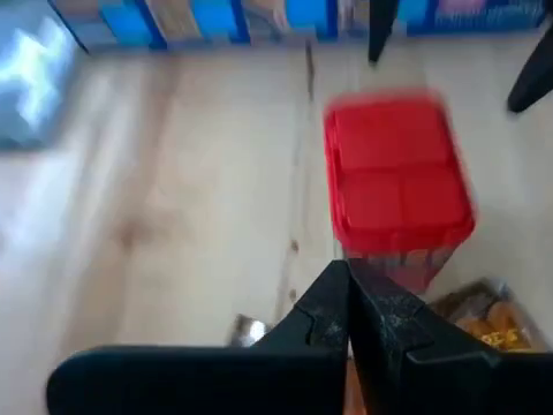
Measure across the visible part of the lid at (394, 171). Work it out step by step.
Actual size ~ 4.5 cm
Edge pixels: (329, 177), (459, 166)
Apparent size = sqrt((459 - 329)**2 + (177 - 166)**2) = 130 px
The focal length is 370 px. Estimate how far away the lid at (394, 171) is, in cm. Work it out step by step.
Depth = focal length * actual size / apparent size = 370 * 4.5 / 130 = 12.8 cm
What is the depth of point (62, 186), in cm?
23.7
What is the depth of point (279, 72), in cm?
27.0
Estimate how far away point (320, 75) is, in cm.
26.5
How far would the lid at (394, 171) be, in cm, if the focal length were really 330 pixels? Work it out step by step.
Depth = focal length * actual size / apparent size = 330 * 4.5 / 130 = 11.4 cm
